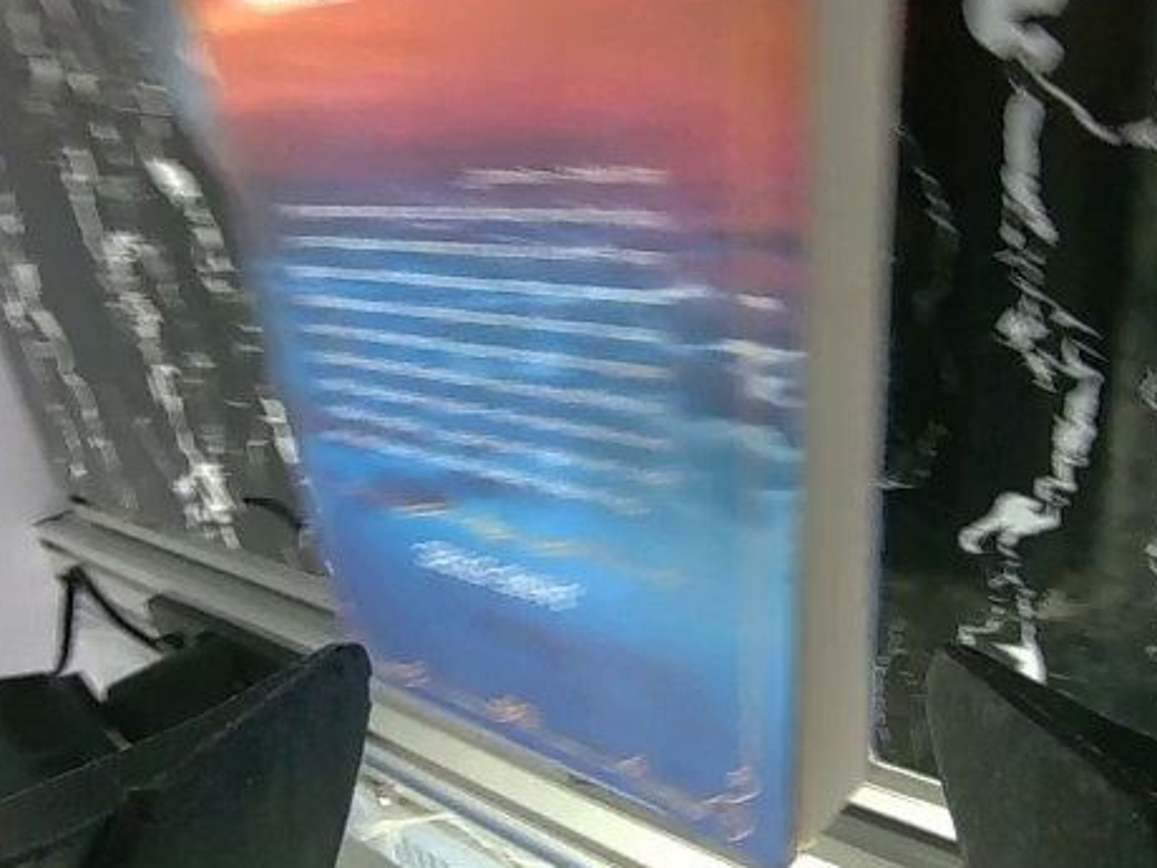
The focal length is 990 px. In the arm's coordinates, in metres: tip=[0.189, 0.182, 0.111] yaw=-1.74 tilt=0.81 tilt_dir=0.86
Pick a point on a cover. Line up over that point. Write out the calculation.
Cover: pixel (514, 144)
Where the gripper would land: (765, 588)
Error right in the image ≈ -0.053 m
Error up in the image ≈ 0.068 m
Image right, in the arm's axes = (cos(yaw), sin(yaw)) = (cos(-1.74), sin(-1.74)) = (-0.168, -0.986)
Image up, in the arm's axes = (-sin(yaw), cos(yaw)) = (0.986, -0.168)
Move = error right × image right + error up × image up = -0.053 × (-0.168, -0.986) + 0.068 × (0.986, -0.168) = (0.076, 0.041) m
Goal = tip + move = (0.189, 0.182) + (0.076, 0.041) = (0.265, 0.223) m
Distance to move = √(0.076² + 0.041²) = 0.086 m
Lined up before moving (within 0.02 m)? 0.086 ≥ 0.02, so no
